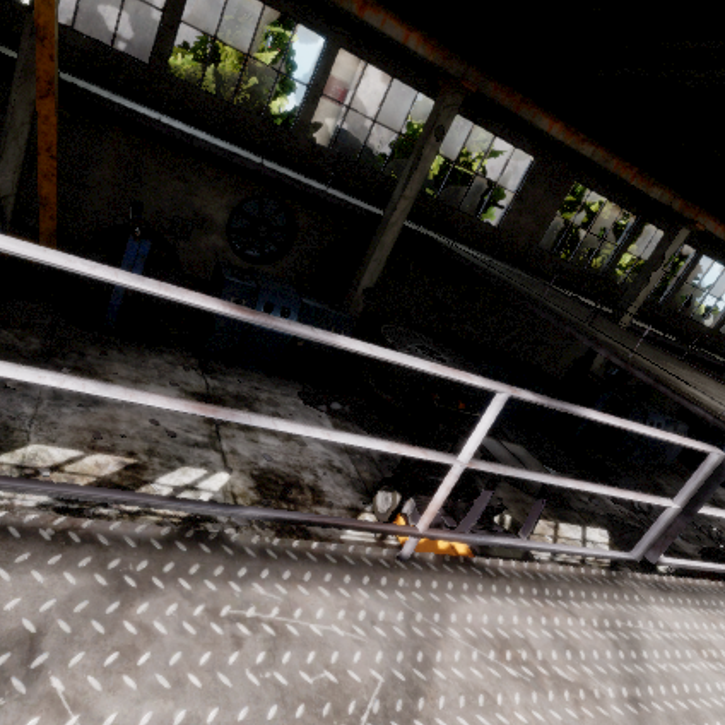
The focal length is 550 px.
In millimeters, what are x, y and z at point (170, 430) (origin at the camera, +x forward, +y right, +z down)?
(8967, -3247, 1136)

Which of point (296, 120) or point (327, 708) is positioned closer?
point (327, 708)

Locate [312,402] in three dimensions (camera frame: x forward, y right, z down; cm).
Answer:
(1236, -118, 92)

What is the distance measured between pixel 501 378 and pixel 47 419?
11.7 meters

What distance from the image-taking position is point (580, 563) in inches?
444

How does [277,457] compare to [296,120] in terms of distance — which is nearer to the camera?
[277,457]

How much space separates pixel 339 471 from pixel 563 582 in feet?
27.3

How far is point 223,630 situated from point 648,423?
20528mm

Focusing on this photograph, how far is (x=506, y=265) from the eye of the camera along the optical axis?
19081mm

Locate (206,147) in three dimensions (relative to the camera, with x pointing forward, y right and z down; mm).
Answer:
(12979, -3796, -5150)

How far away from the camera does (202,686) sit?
3.62 ft

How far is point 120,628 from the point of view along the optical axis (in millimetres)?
1130

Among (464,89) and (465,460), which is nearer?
(465,460)

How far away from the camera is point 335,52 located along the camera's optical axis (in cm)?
1525

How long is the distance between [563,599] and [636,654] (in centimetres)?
27

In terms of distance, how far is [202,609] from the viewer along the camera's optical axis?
127cm

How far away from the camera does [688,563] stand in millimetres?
2486

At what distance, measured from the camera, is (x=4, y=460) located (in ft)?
22.1

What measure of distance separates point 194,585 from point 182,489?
6941 millimetres

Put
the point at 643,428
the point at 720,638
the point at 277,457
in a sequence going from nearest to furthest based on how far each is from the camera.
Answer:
the point at 643,428 < the point at 720,638 < the point at 277,457

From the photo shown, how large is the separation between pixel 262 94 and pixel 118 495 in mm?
21418

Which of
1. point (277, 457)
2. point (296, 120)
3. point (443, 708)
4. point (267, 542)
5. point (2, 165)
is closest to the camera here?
point (443, 708)

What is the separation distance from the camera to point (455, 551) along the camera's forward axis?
7731mm
